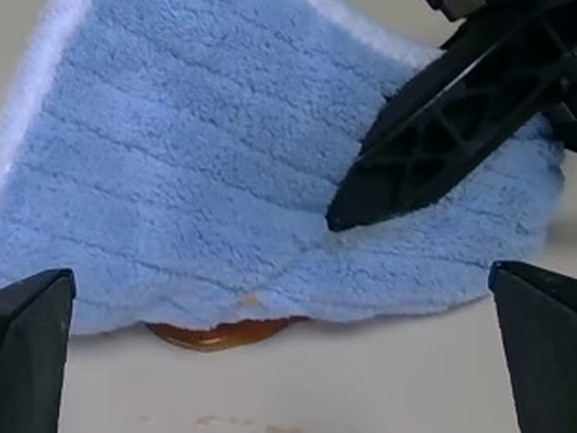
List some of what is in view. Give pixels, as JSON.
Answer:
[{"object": "water", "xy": [219, 333]}]

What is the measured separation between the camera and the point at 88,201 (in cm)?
19.3

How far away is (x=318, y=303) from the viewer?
22.3cm

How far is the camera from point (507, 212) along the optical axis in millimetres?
252

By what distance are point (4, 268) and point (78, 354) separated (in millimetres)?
35

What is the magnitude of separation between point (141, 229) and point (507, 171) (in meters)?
0.122

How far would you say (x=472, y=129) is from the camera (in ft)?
0.705

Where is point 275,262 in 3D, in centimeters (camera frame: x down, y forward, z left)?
(1.4, 21.7, 0.4)

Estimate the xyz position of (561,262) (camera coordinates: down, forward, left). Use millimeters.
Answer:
(18, 278, -100)

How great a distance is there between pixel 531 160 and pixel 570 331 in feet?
0.521

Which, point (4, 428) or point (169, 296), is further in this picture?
point (169, 296)

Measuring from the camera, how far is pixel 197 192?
0.669 feet

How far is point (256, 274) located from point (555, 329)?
0.120 meters

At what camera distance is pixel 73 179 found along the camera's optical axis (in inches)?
7.50

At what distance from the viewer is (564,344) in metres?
0.101

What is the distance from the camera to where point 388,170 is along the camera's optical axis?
21.3 cm
